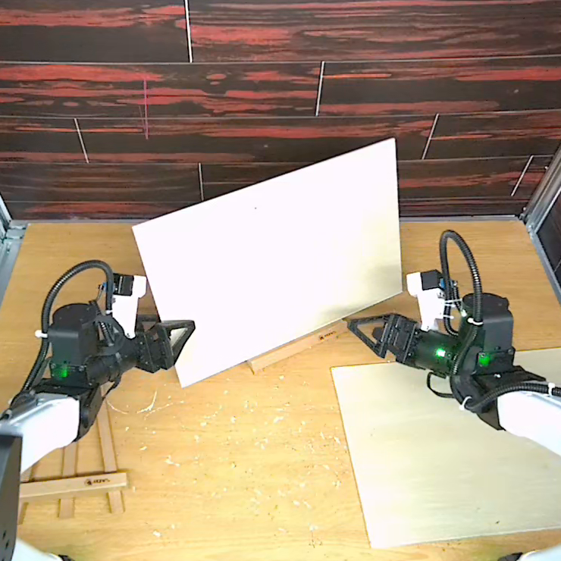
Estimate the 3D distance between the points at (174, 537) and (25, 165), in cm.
77.4
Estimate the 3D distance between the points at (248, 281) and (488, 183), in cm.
65.2
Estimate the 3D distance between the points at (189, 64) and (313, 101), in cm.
23.1
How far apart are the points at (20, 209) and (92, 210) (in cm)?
16.1
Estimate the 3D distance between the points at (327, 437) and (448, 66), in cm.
66.2
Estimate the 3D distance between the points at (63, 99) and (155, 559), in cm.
78.3
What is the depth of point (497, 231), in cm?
120.6
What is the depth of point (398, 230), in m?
0.98
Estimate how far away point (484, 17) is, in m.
0.89
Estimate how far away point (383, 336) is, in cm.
78.7
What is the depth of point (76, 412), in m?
0.66
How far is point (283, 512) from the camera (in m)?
0.85
